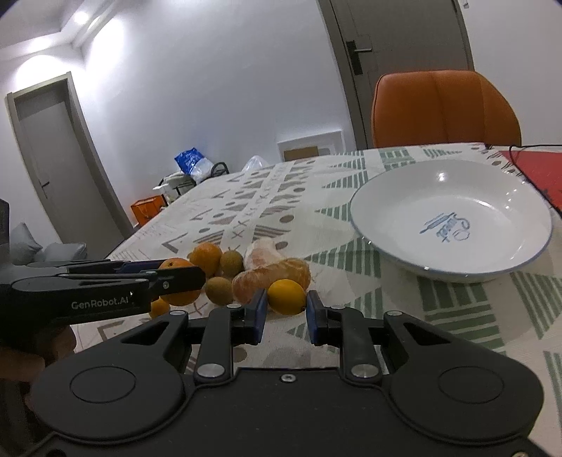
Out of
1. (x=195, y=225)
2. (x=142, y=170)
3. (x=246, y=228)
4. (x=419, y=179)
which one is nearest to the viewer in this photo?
(x=419, y=179)

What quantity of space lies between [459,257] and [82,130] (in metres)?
2.88

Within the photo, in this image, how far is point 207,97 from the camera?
170.1cm

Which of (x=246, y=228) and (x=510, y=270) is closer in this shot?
(x=510, y=270)

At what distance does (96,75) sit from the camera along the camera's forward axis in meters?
1.72

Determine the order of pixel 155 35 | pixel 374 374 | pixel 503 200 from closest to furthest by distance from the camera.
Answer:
pixel 374 374
pixel 503 200
pixel 155 35

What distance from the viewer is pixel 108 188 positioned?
2.22m

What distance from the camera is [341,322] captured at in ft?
0.29

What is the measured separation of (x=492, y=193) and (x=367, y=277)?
183mm

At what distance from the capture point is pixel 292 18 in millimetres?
1250

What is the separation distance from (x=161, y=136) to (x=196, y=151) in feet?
1.28

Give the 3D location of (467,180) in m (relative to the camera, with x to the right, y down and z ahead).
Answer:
(0.213, -0.062, 0.255)

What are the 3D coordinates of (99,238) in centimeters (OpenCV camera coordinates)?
(-194.6, 5.9, 219.1)

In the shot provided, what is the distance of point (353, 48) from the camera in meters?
1.28

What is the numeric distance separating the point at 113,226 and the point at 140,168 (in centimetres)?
74.4

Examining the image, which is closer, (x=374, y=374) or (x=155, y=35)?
(x=374, y=374)

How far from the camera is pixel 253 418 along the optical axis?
0.04 m

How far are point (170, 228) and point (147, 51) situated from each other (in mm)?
2077

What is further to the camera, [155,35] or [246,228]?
[155,35]

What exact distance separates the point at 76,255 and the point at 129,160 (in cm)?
139.3

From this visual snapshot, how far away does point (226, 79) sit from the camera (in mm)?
1589

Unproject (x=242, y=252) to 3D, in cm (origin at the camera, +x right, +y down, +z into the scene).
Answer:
(-5.4, 2.4, 30.9)

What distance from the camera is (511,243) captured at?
0.569 ft
